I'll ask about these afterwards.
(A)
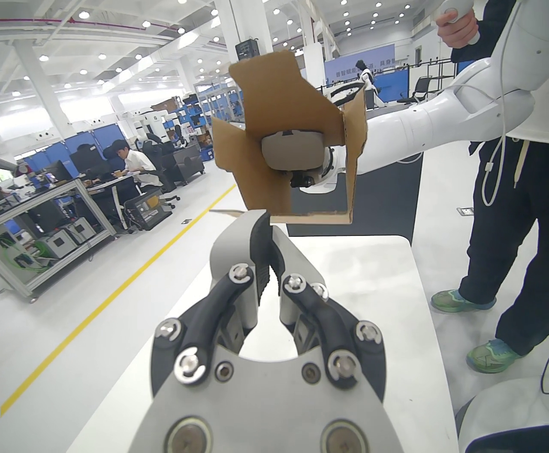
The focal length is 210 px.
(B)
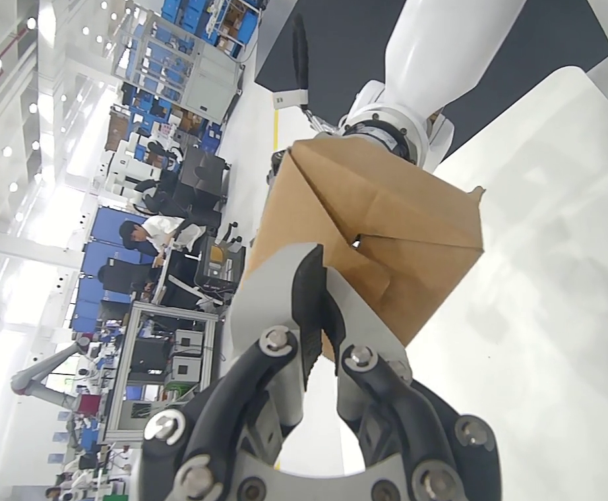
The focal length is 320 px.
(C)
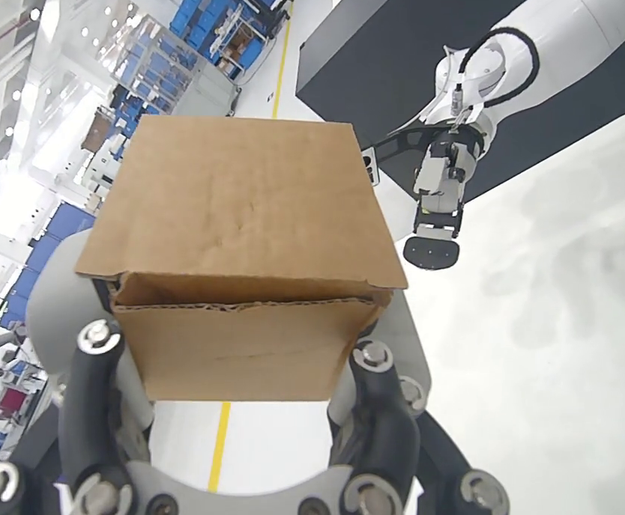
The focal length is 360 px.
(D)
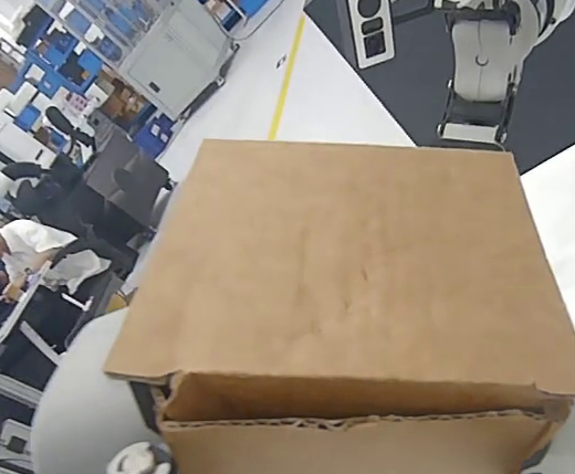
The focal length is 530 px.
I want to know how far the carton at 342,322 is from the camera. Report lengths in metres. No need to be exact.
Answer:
About 0.1 metres
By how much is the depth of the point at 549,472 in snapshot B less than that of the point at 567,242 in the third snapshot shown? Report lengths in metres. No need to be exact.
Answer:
0.3 metres
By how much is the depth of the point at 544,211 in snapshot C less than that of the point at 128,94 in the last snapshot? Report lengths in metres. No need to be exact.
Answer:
6.0 metres
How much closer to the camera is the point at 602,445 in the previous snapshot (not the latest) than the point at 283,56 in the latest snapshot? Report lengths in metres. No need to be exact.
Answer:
4.5 metres
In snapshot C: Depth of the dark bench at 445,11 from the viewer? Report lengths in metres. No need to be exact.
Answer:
About 1.0 metres
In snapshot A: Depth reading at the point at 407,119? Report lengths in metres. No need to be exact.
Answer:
About 0.3 metres
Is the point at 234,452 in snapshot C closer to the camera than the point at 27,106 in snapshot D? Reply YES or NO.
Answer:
YES
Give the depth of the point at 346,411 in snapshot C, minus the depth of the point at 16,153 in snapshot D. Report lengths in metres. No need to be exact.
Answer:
-4.3 metres
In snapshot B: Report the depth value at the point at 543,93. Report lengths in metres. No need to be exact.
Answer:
About 0.4 metres
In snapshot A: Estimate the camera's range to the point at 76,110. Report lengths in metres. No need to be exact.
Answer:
About 4.8 metres
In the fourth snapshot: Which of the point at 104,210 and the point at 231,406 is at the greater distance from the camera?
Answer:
The point at 104,210
